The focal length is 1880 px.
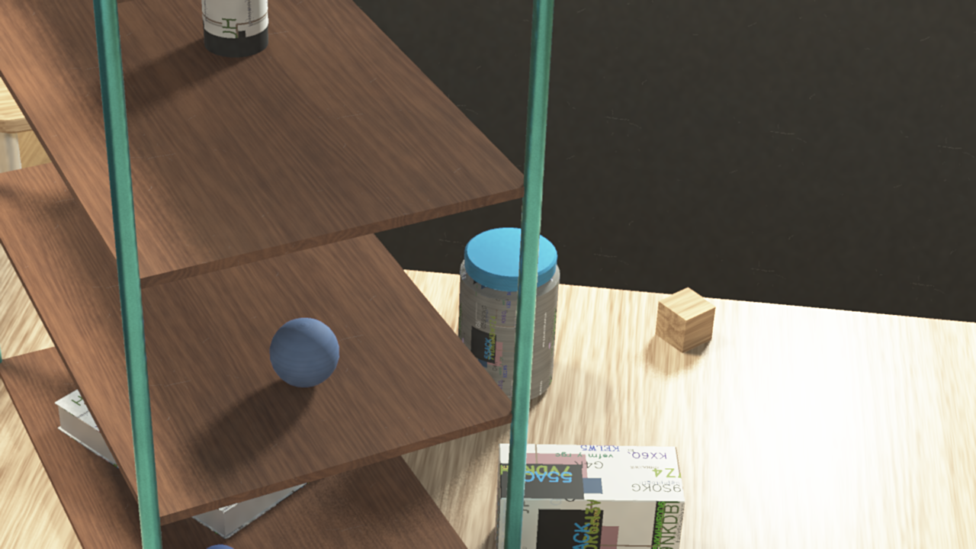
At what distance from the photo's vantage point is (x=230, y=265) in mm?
1087

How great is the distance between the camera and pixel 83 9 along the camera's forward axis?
1.337m

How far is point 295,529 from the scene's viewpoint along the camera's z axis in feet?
4.661

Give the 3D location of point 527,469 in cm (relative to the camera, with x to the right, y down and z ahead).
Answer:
(2.9, 14.2, 137.3)

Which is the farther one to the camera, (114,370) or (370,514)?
(370,514)

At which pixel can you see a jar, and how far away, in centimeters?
[499, 306], 150.5 centimeters

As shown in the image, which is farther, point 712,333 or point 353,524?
point 712,333

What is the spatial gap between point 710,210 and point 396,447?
2.969 feet

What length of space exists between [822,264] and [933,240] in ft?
0.403

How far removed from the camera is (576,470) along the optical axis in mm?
1374

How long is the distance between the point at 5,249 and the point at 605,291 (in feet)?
1.836

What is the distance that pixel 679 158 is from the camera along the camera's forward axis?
6.649 ft

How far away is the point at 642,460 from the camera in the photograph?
4.546ft

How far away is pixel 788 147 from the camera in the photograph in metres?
2.004

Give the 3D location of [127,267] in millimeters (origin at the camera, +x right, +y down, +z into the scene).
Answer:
(-201, -4, 1047)

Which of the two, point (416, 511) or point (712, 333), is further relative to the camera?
point (712, 333)

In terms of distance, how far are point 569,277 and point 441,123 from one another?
36.36 inches

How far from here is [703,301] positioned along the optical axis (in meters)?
1.641

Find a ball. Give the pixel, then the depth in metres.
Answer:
[304,352], 1.245 metres
